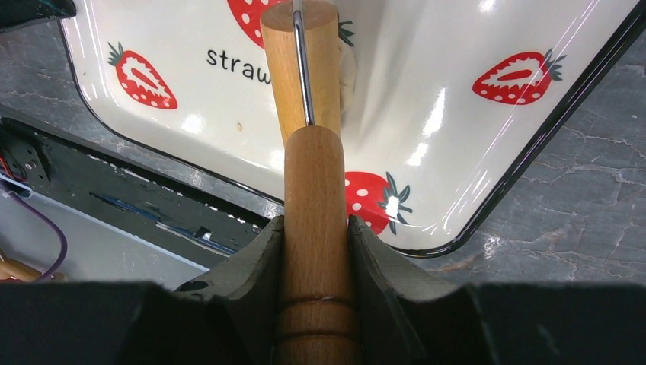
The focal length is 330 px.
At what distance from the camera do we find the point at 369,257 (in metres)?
0.096

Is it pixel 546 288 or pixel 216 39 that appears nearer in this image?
pixel 546 288

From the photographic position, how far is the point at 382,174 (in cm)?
25.6

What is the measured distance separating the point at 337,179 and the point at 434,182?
131 mm

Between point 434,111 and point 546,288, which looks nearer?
point 546,288

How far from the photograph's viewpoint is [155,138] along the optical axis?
0.314 meters

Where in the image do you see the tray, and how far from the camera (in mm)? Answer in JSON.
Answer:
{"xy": [472, 46], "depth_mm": 186}

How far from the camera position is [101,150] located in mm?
360

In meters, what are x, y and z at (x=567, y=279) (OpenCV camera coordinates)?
(0.198, 0.077, 0.262)

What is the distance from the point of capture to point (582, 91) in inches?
7.17

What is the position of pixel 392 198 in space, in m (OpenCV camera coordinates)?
(0.058, 0.011, 0.266)

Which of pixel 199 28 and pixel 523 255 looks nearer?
pixel 199 28

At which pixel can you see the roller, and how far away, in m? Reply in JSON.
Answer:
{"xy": [301, 68], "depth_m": 0.156}

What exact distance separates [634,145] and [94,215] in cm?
55.0

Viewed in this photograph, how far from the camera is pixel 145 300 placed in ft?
0.123

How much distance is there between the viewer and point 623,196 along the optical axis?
0.691 feet

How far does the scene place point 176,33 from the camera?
9.52 inches

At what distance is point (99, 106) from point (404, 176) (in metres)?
0.292

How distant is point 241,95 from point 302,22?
0.116 metres
